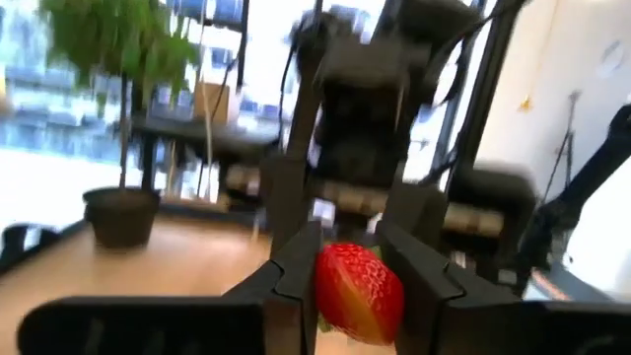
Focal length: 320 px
**Question:** Guess how far the spot at pixel <606, 210> is from the lens. (Unit: centimetres)
**Answer:** 266 cm.

**Question:** how far away is the spot at pixel <576, 157> from the camera in this shot
(Unit: centimetres)
**Answer:** 323 cm.

**Question:** depth from camera for the spot at pixel <568, 127>
(Unit: centimetres)
**Answer:** 314 cm.

